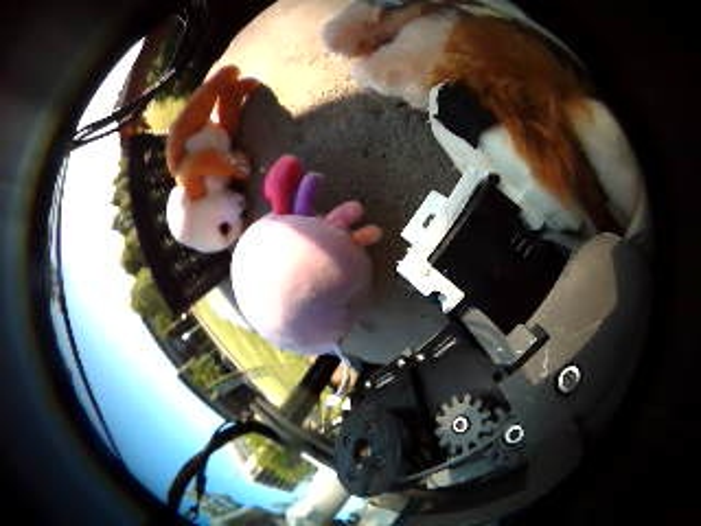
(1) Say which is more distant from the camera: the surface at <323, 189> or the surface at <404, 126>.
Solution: the surface at <323, 189>
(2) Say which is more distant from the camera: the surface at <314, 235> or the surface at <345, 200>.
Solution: the surface at <345, 200>
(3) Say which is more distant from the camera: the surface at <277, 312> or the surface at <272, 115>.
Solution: the surface at <272, 115>
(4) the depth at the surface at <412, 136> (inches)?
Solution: 3.5 inches
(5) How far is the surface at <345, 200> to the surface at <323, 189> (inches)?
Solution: 0.9 inches
